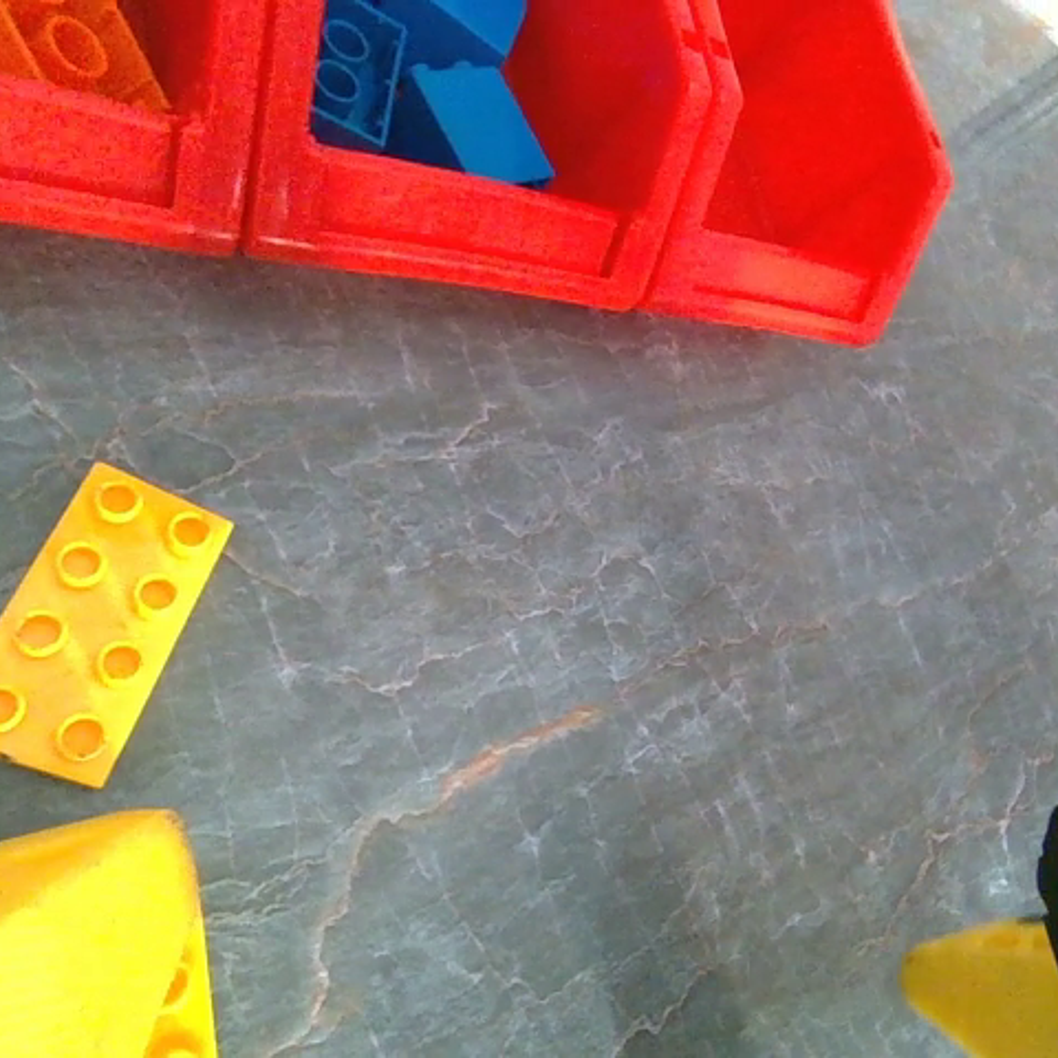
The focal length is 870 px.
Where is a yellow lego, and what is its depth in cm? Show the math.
Position in the image: (54, 688)
Edge pixels: (16, 760), (153, 486)
Apparent span = sqrt((153 - 16)^2 + (760 - 486)^2) = 306 px
Physical span: about 6.2 cm
Depth = focal length * physical span / apparent span = 870 * 6.2 / 306 = 17.6 cm
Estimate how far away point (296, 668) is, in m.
0.211
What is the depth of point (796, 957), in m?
0.270
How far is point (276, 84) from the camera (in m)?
0.186
